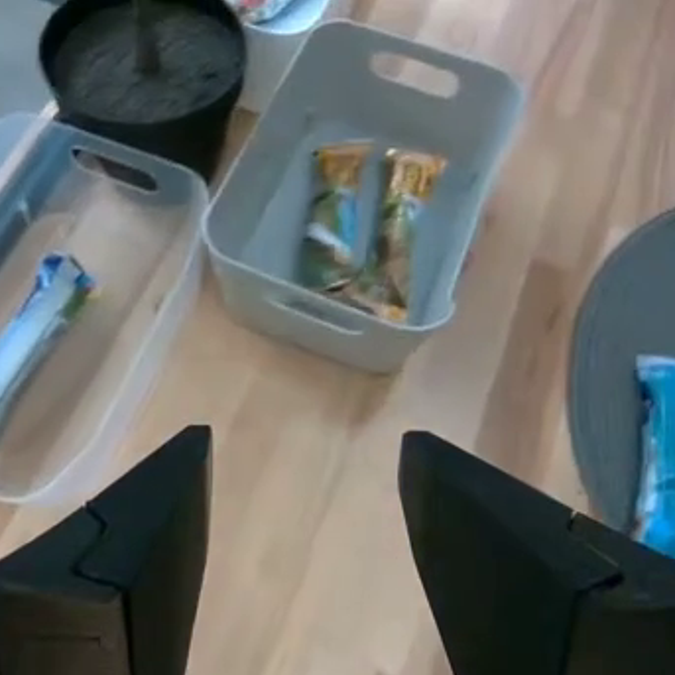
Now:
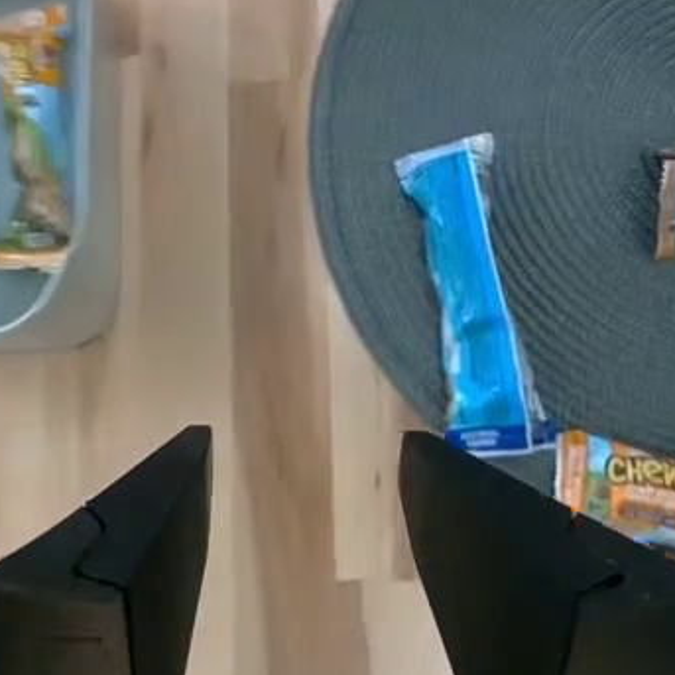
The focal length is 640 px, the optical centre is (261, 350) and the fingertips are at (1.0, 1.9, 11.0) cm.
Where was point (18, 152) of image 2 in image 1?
[390, 233]
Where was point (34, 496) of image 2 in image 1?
[294, 469]
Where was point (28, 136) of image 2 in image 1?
[401, 227]
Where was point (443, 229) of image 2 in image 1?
[667, 412]
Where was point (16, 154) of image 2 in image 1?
[388, 233]
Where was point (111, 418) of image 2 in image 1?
[373, 434]
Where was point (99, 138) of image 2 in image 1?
[448, 250]
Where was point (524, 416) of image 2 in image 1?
out of view
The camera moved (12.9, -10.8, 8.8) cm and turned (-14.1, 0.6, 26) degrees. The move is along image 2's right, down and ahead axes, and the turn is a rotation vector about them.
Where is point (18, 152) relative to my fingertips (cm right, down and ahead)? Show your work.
Match in image 1: (390, 233)
Lens distortion: small
Without the rotation = (390, 233) rotated by (14.1, -0.6, -26) degrees = (287, 16)
Parallax in x = 287 - 18 = 269 px
Pixels from centre = 287 - 261 = 26 px
Depth = (focal length × move right - pixels from centre × move ahead) / parallax = (640 × 12.9 - 26 × 8.8) / 269 = (8256 - 228.8) / 269 = 8027.2 / 269 = 29.8 cm
Right of the camera ≈ -11.4 cm
Down from the camera ≈ -9.4 cm
Offset = (right, down, depth) - fingertips = (-11.4, -9.4, 29.8) - (1.0, 1.9, 11.0) = (-12.4, -11.3, 18.8) cm
Is that point where the fingertips would close? no
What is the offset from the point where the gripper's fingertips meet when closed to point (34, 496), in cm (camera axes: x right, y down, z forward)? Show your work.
Match in image 1: (294, 469)
Lens distortion: small
Without the rotation = (294, 469) rotated by (14.1, -0.6, -26) degrees = (300, 291)
Parallax in x = 300 - 34 = 266 px
Pixels from centre = 300 - 261 = 39 px
Depth = (focal length × move right - pixels from centre × move ahead) / parallax = (640 × 12.9 - 39 × 8.8) / 266 = (8256 - 343.2) / 266 = 7912.8 / 266 = 29.7 cm
Right of the camera = (x - centre x) × depth / focal length = (34 - 261) × 29.7 / 640 = -10.5 cm
Down from the camera = (y - centre y) × depth / focal length = (496 - 350) × 29.7 / 640 = 6.8 cm
Offset = (right, down, depth) - fingertips = (-10.5, 6.8, 29.7) - (1.0, 1.9, 11.0) = (-11.5, 4.9, 18.7) cm
Is that point where the fingertips would close? no
